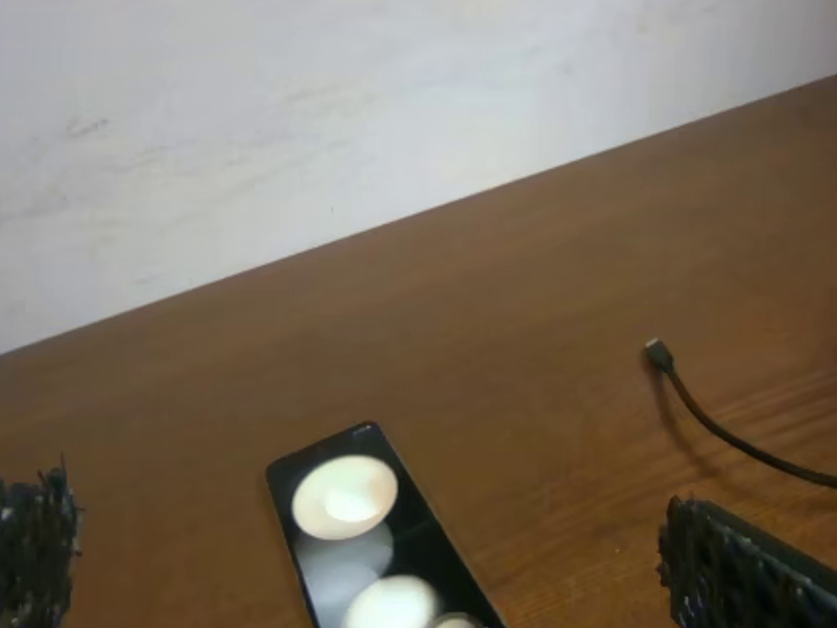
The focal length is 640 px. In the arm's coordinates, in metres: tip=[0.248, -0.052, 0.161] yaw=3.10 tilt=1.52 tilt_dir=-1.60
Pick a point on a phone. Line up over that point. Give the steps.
Phone: at (391, 589)
Spot straight below the gripper: below the picture
Error right in the picture ≈ -0.037 m
Error up in the picture ≈ 0.119 m
Picture right, in the arm's axes = (cos(yaw), sin(yaw)) = (cos(3.10), sin(3.10)) = (-0.999, 0.042)
Picture up, in the arm's axes = (-sin(yaw), cos(yaw)) = (-0.042, -0.999)
Move = error right × picture right + error up × picture up = -0.037 × (-0.999, 0.042) + 0.119 × (-0.042, -0.999) = (0.032, -0.120) m
Target = tip + move = (0.248, -0.052) + (0.032, -0.120) = (0.280, -0.172) m
Length of the move = √(0.032² + (-0.120)²) = 0.124 m
Lined up to begin with (within 0.02 m)? 0.124 ≥ 0.02, so no
